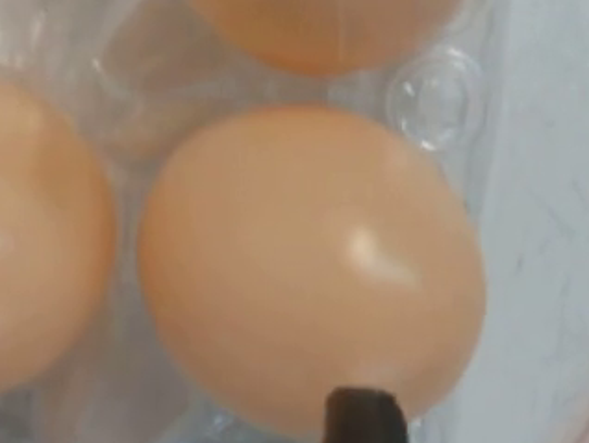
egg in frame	YES
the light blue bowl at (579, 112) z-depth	Not in this picture
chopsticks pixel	Not in this picture
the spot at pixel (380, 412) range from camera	11.1 cm
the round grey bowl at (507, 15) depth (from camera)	No round grey bowl in this image
